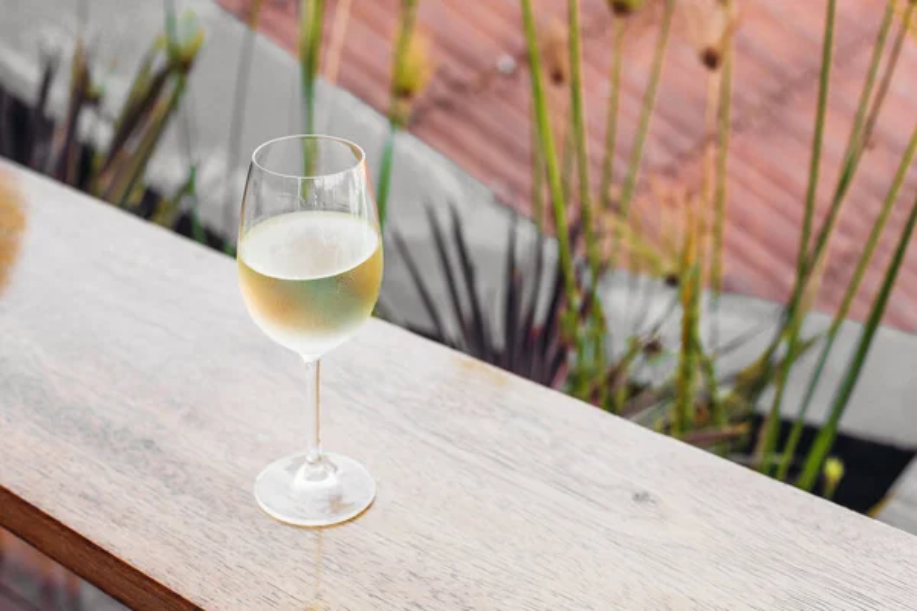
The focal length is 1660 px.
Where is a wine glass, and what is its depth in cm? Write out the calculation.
Position in the image: (311, 298)
Edges: (307, 136), (317, 524)
Span in the image = √((317 − 307)² + (524 − 136)²) = 388 px
Physical span ≈ 21.2 cm
Distance = focal length × physical span / span in the image = 1660 × 21.2 / 388 = 90.7 cm
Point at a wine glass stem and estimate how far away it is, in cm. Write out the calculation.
Position in the image: (312, 410)
Edges: (312, 359), (314, 463)
Span in the image = √((314 − 312)² + (463 − 359)²) = 104 px
Physical span ≈ 6.0 cm
Distance = focal length × physical span / span in the image = 1660 × 6.0 / 104 = 95.8 cm
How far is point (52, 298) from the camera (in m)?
1.127
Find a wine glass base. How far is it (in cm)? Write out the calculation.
Position in the image: (315, 489)
Edges: (255, 491), (375, 488)
Span in the image = √((375 − 255)² + (491 − 488)²) = 120 px
Physical span ≈ 6.9 cm
Distance = focal length × physical span / span in the image = 1660 × 6.9 / 120 = 95.5 cm
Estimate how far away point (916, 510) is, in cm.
144.5
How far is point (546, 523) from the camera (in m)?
0.951
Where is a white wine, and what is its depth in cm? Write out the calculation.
Position in the image: (311, 277)
Edges: (255, 323), (373, 228)
Span in the image = √((373 − 255)² + (323 − 228)²) = 151 px
Physical span ≈ 8.2 cm
Distance = focal length × physical span / span in the image = 1660 × 8.2 / 151 = 90.1 cm
